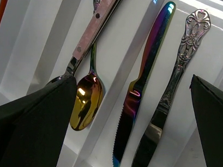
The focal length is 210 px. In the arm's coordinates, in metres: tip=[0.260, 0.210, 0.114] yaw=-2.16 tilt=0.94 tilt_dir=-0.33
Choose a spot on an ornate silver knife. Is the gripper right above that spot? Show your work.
Ornate silver knife: at (177, 70)
Where the gripper would land: (166, 72)
Offset right in the image ~ 0.014 m
Offset up in the image ~ 0.003 m
Image right, in the arm's axes = (cos(yaw), sin(yaw)) = (cos(-2.16), sin(-2.16)) = (-0.556, -0.831)
Image up, in the arm's axes = (-sin(yaw), cos(yaw)) = (0.831, -0.556)
Move = offset right * image right + offset up * image up = 0.014 * (-0.556, -0.831) + 0.003 * (0.831, -0.556) = (-0.005, -0.013) m
Target = tip + move = (0.260, 0.210) + (-0.005, -0.013) = (0.255, 0.197) m
Distance to move = sqrt((-0.005)**2 + (-0.013)**2) = 0.014 m
Lined up (within 0.02 m)? 0.014 < 0.02, so yes
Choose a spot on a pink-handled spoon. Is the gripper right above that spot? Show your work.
Pink-handled spoon: at (101, 12)
Where the gripper would land: (166, 72)
Offset right in the image ~ -0.066 m
Offset up in the image ~ 0.066 m
Image right, in the arm's axes = (cos(yaw), sin(yaw)) = (cos(-2.16), sin(-2.16)) = (-0.556, -0.831)
Image up, in the arm's axes = (-sin(yaw), cos(yaw)) = (0.831, -0.556)
Move = offset right * image right + offset up * image up = -0.066 * (-0.556, -0.831) + 0.066 * (0.831, -0.556) = (0.092, 0.018) m
Target = tip + move = (0.260, 0.210) + (0.092, 0.018) = (0.352, 0.228) m
Distance to move = sqrt(0.092**2 + 0.018**2) = 0.094 m
Lined up (within 0.02 m)? 0.094 >= 0.02, so no
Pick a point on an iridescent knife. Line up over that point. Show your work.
Iridescent knife: at (142, 87)
Where the gripper would land: (166, 72)
Offset right in the image ~ -0.027 m
Offset up in the image ~ -0.018 m
Image right, in the arm's axes = (cos(yaw), sin(yaw)) = (cos(-2.16), sin(-2.16)) = (-0.556, -0.831)
Image up, in the arm's axes = (-sin(yaw), cos(yaw)) = (0.831, -0.556)
Move = offset right * image right + offset up * image up = -0.027 * (-0.556, -0.831) + (-0.018) * (0.831, -0.556) = (0.000, 0.032) m
Target = tip + move = (0.260, 0.210) + (0.000, 0.032) = (0.260, 0.242) m
Distance to move = sqrt(0.000**2 + 0.032**2) = 0.032 m
Lined up already (within 0.02 m)? 0.032 >= 0.02, so no
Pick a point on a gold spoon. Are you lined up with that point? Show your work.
Gold spoon: at (85, 105)
Where the gripper would land: (166, 72)
Offset right in the image ~ -0.087 m
Offset up in the image ~ -0.039 m
Image right, in the arm's axes = (cos(yaw), sin(yaw)) = (cos(-2.16), sin(-2.16)) = (-0.556, -0.831)
Image up, in the arm's axes = (-sin(yaw), cos(yaw)) = (0.831, -0.556)
Move = offset right * image right + offset up * image up = -0.087 * (-0.556, -0.831) + (-0.039) * (0.831, -0.556) = (0.016, 0.094) m
Target = tip + move = (0.260, 0.210) + (0.016, 0.094) = (0.276, 0.304) m
Distance to move = sqrt(0.016**2 + 0.094**2) = 0.095 m
Lined up (within 0.02 m)? 0.095 >= 0.02, so no
